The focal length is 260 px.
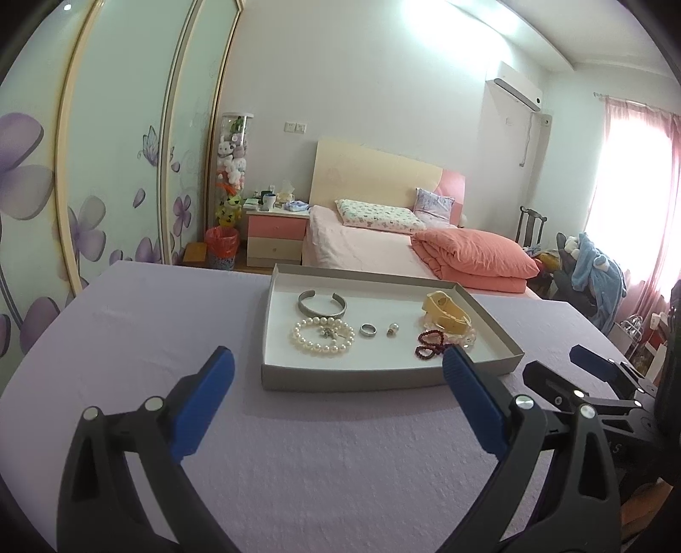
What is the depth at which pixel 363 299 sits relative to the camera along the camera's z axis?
1.325ft

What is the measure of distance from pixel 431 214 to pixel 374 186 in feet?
1.90

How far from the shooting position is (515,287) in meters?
1.32

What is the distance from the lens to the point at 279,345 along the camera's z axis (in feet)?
0.92

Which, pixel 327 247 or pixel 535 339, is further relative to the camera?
pixel 327 247

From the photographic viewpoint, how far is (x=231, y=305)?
12.99 inches

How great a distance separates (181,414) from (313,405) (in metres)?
0.18

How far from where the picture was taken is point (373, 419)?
215 millimetres

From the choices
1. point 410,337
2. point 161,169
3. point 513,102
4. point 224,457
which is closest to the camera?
point 224,457

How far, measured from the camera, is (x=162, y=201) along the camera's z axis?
1.14 meters

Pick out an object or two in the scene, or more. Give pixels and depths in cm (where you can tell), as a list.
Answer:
- shallow grey-and-white tray (365, 378): 22.9 cm
- silver cuff (321, 303): 37.2 cm
- yellow watch (446, 312)
- pearl earring (392, 329): 33.7 cm
- ring (367, 329)
- pearl bracelet (321, 340)

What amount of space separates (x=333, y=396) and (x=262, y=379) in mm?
70

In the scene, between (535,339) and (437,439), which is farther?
(535,339)

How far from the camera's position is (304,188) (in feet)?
6.95

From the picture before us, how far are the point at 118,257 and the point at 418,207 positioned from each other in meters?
2.22

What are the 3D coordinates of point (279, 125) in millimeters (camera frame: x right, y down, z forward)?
(-489, -1241, 1831)

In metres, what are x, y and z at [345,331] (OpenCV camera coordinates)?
(0.007, 0.067, 0.319)

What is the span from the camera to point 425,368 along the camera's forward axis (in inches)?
9.34
